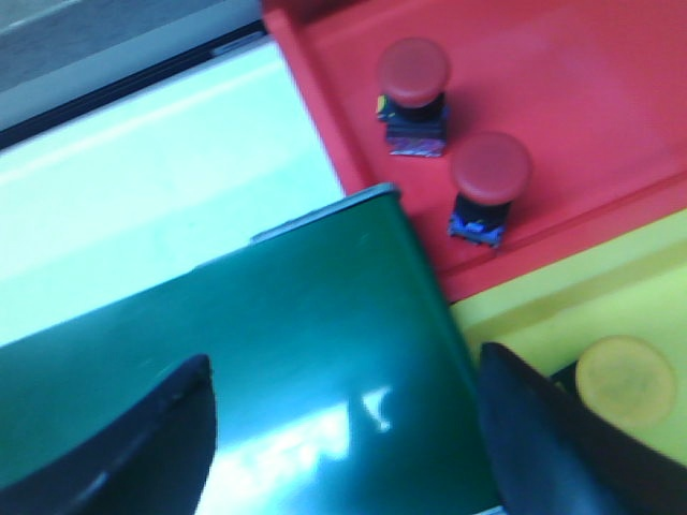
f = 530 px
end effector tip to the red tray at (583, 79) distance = 12 in
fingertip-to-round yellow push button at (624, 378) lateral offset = right: 4 in
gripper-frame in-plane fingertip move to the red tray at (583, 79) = right: 6 in and up: 2 in
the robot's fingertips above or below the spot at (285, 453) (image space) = above
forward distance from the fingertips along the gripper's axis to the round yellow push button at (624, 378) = 3 in
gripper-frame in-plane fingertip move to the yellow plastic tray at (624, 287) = right: 6 in and down: 2 in
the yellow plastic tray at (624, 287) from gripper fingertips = 9 in
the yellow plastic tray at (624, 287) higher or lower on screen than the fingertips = higher
